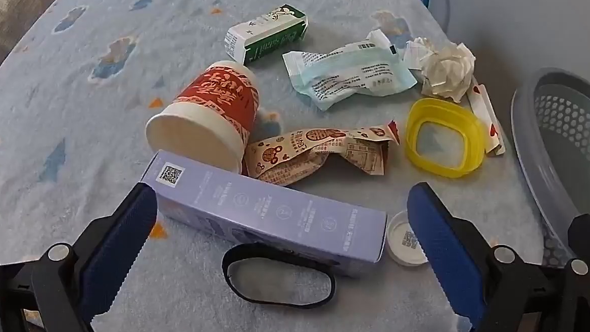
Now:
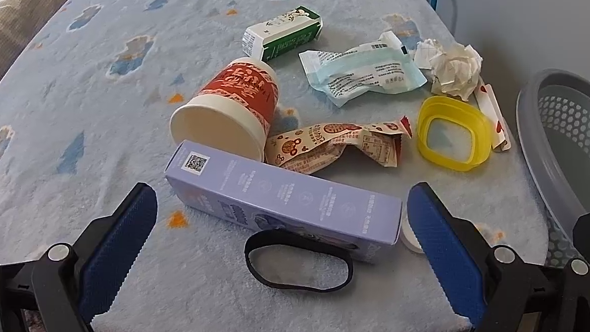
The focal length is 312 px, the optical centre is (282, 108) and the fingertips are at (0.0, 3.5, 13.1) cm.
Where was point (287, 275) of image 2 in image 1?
[267, 289]
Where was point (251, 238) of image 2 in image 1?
[230, 252]
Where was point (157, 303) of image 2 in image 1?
[138, 315]
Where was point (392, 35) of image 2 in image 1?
[380, 33]
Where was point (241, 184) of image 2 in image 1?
[216, 197]
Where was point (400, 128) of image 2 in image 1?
[387, 134]
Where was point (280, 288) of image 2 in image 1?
[260, 303]
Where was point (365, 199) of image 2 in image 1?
[347, 214]
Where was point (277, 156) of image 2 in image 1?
[257, 164]
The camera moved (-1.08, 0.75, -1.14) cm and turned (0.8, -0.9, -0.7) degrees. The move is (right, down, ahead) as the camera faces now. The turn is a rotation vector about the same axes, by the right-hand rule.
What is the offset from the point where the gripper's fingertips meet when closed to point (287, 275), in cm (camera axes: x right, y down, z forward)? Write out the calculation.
Match in image 1: (267, 289)
Lens distortion: too large to triangulate
Depth by eye ≈ 18.2 cm
Right of the camera ≈ 0.3 cm
Down from the camera ≈ 10.9 cm
Offset = (right, down, depth) − fingertips = (0.3, 10.9, 18.2) − (0.0, 3.5, 13.1) = (0.3, 7.4, 5.1) cm
Between the fingers? no
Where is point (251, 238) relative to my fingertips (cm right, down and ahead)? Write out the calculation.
Match in image 1: (230, 252)
Lens distortion: too large to triangulate
Depth by eye ≈ 18.5 cm
Right of the camera ≈ -1.9 cm
Down from the camera ≈ 8.3 cm
Offset = (right, down, depth) − fingertips = (-1.9, 8.3, 18.5) − (0.0, 3.5, 13.1) = (-1.9, 4.8, 5.4) cm
Between the fingers? no
